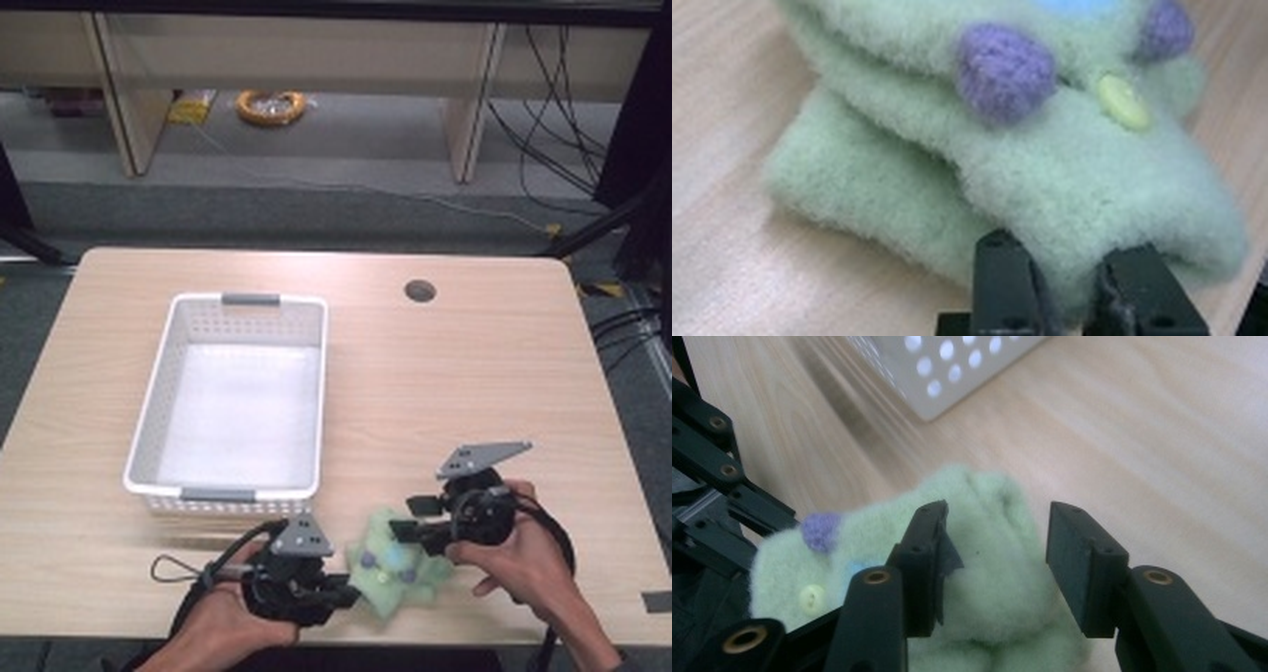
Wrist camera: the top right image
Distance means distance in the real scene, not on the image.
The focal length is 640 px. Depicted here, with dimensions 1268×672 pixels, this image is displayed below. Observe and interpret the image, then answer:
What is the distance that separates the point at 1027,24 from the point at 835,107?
0.124ft

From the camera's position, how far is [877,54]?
0.322 feet

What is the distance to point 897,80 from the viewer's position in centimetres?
10.1

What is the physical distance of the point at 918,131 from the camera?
0.101m

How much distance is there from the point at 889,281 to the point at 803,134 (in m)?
0.033

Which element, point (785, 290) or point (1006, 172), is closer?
point (1006, 172)

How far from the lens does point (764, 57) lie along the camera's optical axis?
0.503ft

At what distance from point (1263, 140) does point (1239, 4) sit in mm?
54

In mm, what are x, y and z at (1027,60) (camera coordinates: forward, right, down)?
(100, 9, -16)

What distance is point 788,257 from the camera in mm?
129

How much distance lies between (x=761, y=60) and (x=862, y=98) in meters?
0.058

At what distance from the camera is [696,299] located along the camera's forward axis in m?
0.120

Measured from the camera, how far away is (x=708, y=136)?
0.456 ft

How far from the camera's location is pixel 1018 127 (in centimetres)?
9.6

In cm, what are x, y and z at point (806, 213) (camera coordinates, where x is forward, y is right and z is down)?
(13.2, -3.3, 0.9)

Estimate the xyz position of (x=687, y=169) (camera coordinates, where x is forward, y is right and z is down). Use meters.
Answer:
(0.134, -0.057, 0.001)

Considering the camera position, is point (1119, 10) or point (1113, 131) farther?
point (1119, 10)

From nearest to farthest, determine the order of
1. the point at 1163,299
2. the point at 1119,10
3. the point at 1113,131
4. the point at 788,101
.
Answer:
the point at 1163,299, the point at 1113,131, the point at 1119,10, the point at 788,101

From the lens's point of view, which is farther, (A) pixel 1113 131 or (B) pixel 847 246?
(B) pixel 847 246

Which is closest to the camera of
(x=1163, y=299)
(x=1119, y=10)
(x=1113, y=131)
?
(x=1163, y=299)

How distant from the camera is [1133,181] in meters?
0.090

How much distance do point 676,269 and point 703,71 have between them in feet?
0.156
